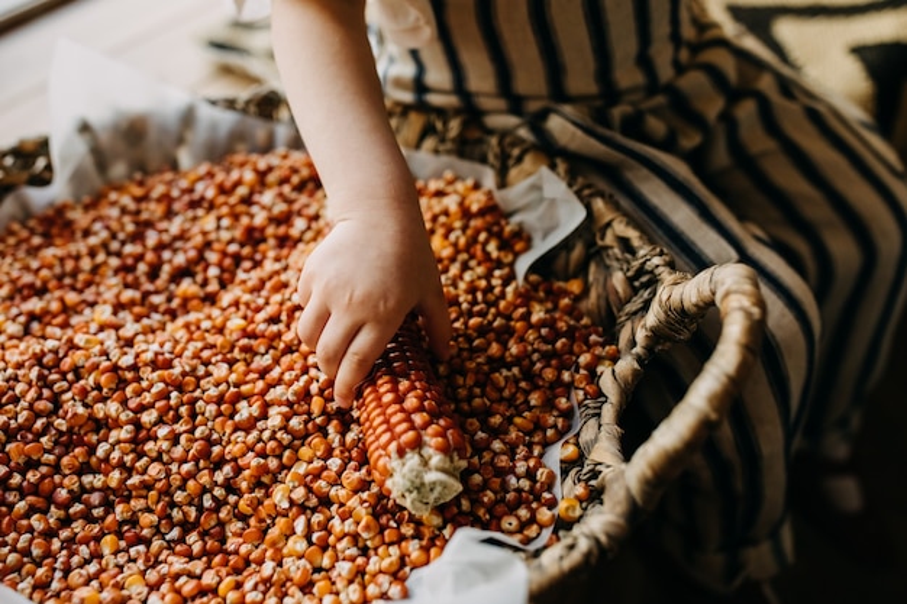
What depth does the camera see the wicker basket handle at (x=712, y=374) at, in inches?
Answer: 19.9 in.
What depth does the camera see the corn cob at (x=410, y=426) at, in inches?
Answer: 21.7 in.
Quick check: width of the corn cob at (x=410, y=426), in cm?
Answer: 4.1 cm.
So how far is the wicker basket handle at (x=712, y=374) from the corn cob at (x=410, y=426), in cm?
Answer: 13.5 cm.
